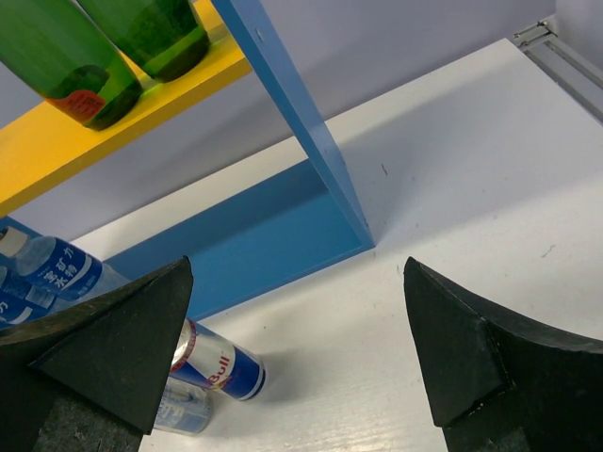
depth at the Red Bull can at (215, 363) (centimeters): 35
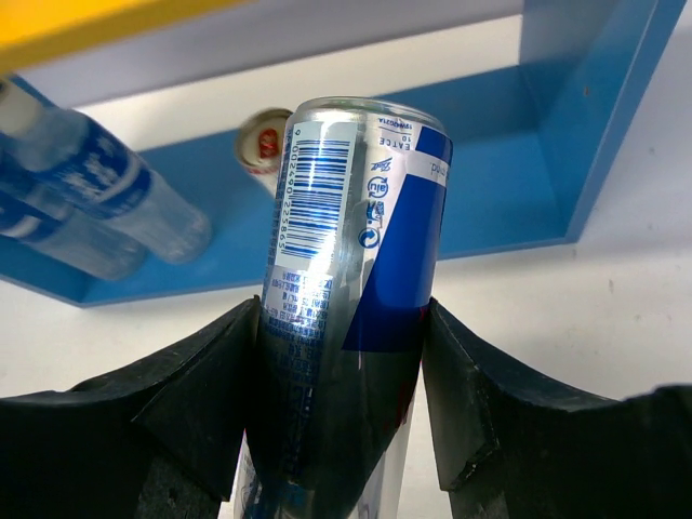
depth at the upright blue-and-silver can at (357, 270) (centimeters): 11
